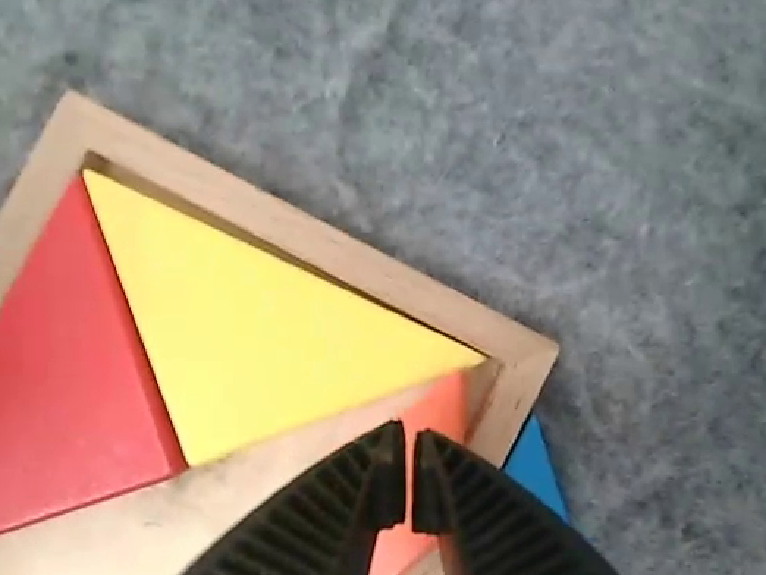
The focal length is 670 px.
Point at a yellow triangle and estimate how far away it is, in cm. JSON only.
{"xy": [260, 348], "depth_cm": 14.9}
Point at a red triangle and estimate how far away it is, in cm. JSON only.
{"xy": [74, 431], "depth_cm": 14.2}
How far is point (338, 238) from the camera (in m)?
0.150
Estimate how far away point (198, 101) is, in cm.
15.5
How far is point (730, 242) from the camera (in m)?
0.162
